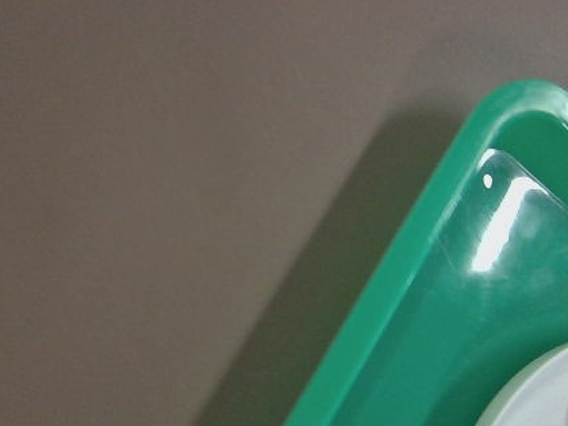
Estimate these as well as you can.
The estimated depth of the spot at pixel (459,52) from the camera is 0.263 meters.
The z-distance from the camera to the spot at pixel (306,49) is 0.243 meters.
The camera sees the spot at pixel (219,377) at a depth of 0.232 meters.
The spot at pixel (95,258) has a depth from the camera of 0.219 meters.
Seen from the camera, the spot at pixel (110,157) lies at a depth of 0.220 meters.
